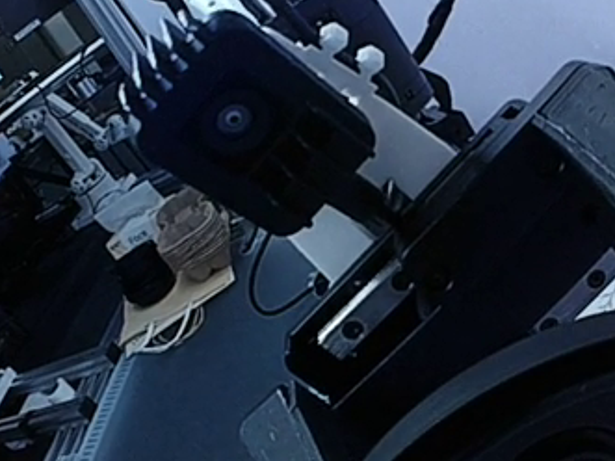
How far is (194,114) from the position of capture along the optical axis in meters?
0.13

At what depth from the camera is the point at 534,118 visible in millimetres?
141

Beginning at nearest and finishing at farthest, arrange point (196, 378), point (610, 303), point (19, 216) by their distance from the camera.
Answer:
1. point (610, 303)
2. point (196, 378)
3. point (19, 216)

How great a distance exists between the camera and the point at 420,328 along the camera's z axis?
0.16 metres

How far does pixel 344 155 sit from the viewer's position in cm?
14.3

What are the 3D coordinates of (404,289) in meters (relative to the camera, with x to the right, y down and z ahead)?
(0.026, 0.016, 0.169)

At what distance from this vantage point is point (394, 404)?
0.560 feet

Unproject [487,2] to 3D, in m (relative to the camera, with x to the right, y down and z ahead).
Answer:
(0.235, -0.299, 0.773)

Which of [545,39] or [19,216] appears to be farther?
[19,216]

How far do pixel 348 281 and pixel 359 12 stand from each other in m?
0.10

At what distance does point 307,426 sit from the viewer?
0.478 ft

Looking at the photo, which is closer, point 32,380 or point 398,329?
point 398,329

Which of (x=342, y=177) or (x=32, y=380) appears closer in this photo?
(x=342, y=177)

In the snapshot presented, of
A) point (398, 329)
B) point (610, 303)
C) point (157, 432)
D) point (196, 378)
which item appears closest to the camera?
point (398, 329)

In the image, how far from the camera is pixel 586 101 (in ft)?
0.43

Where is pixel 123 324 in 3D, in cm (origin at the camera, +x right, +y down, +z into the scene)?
(-30.1, 15.4, 100.3)

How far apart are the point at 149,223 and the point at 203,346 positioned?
308mm

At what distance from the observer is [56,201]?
374.9 cm

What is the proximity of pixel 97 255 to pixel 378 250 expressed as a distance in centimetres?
334.3

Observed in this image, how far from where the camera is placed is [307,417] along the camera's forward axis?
0.492 ft

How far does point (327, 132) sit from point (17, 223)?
3.84 m

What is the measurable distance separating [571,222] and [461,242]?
0.03m

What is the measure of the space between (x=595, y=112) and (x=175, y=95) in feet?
0.30
